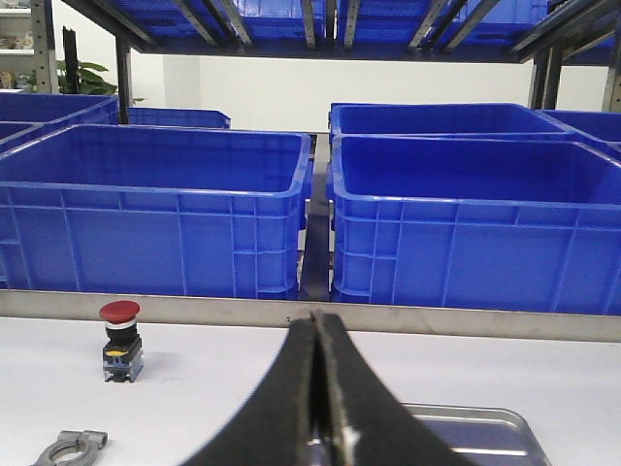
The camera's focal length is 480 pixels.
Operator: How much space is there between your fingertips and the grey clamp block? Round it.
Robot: about 14 inches
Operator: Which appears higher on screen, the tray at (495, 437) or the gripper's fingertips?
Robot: the gripper's fingertips
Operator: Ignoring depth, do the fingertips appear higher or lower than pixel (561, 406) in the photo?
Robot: higher
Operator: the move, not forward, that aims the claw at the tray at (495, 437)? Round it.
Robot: 6 inches right and 10 inches down
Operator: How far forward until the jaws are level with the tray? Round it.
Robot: about 9 inches
